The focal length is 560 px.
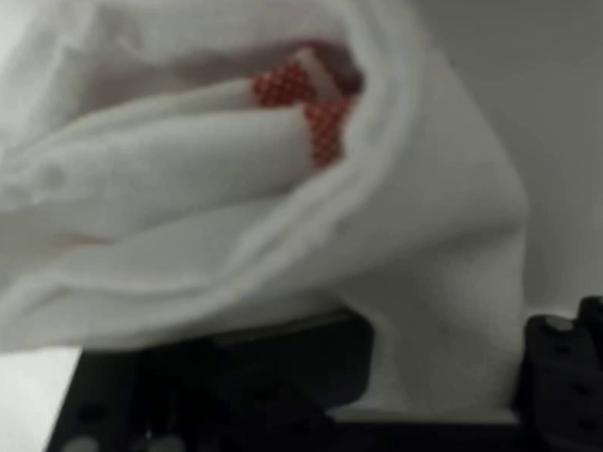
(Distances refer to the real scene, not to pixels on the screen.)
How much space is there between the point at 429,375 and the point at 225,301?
0.049 meters

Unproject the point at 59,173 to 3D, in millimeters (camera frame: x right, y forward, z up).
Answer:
(-55, 123, 12)

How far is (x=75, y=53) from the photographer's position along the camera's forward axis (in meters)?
0.124

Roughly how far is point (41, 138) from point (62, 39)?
0.024 meters

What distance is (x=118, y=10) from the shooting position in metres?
0.121

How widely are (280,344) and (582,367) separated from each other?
58 millimetres

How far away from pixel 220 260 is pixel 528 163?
8.0 cm

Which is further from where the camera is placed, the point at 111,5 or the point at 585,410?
the point at 111,5

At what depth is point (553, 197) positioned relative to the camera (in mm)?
150

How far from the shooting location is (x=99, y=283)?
127 mm

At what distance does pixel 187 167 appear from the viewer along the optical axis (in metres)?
0.122

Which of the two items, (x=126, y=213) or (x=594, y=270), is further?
(x=594, y=270)

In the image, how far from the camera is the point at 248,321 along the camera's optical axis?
128mm

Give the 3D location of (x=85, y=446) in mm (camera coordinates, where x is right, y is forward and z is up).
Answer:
(-35, 88, -36)

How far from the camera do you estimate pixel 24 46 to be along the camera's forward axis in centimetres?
12.8

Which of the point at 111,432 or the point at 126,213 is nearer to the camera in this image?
the point at 111,432

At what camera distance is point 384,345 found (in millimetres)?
135
